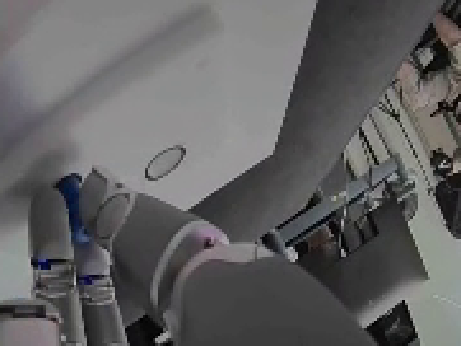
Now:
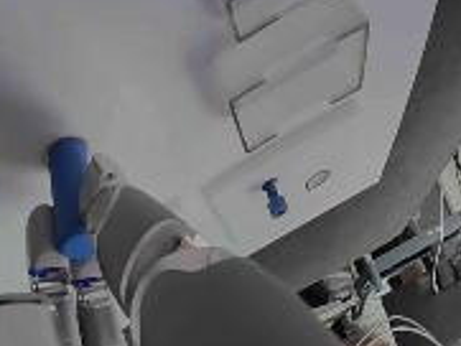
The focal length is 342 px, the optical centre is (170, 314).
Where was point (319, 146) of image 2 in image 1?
[153, 104]
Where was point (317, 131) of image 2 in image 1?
[138, 74]
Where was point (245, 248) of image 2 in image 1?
hidden
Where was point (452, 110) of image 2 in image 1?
[375, 52]
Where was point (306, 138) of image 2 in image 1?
[118, 91]
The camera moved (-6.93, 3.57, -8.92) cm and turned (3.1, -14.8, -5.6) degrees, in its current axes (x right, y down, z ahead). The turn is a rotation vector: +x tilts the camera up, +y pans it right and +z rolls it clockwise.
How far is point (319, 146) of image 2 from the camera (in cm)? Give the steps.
Match in image 1: (153, 104)
Lens distortion: too large to triangulate
Depth by eye ≈ 20.4 cm
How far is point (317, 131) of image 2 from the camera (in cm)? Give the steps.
Match in image 1: (138, 74)
Lens distortion: too large to triangulate
Depth by eye ≈ 19.0 cm
